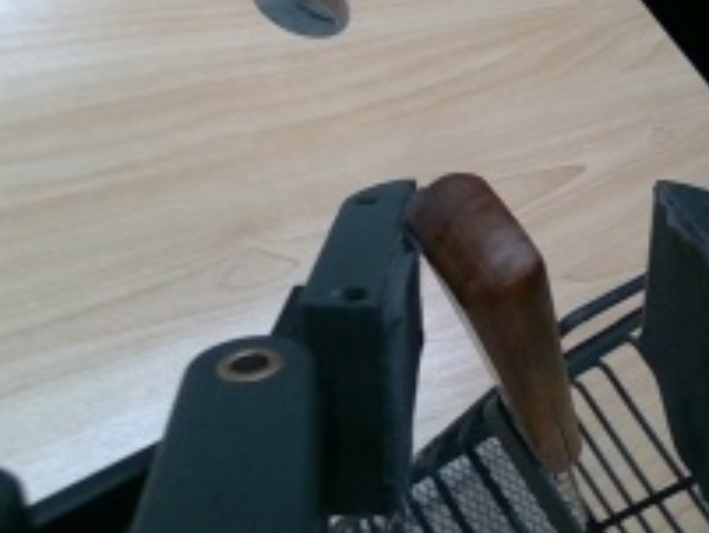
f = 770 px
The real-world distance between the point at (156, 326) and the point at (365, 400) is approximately 8.1in.
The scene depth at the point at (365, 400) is 3.3in.
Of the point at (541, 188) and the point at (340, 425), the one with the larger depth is the point at (541, 188).
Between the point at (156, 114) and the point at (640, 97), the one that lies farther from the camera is the point at (640, 97).
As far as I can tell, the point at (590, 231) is 14.4in from the camera.
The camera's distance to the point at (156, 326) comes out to 10.9in.
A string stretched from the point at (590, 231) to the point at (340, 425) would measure 12.1in.
